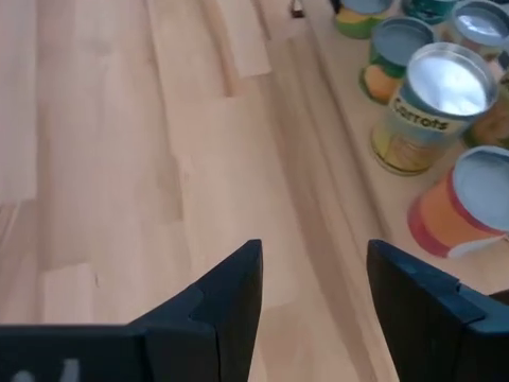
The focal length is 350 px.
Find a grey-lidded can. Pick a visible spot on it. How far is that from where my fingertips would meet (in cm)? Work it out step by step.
Where the fingertips would meet: pixel (321, 252), depth ≈ 10.9 cm
Grey-lidded can: pixel (445, 93), depth ≈ 25.6 cm
Ahead = object depth - fingertip depth = 25.6 - 10.9 = 14.7 cm
Right of the fingertips ≈ 10.6 cm
Down from the fingertips ≈ -9.2 cm
Total distance = √(ahead² + right² + down²) = √(14.7² + 10.6² + (-9.2)²) = 20.3 cm
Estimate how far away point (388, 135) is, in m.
0.304
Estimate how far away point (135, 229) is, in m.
0.344
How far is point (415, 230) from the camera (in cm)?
30.7
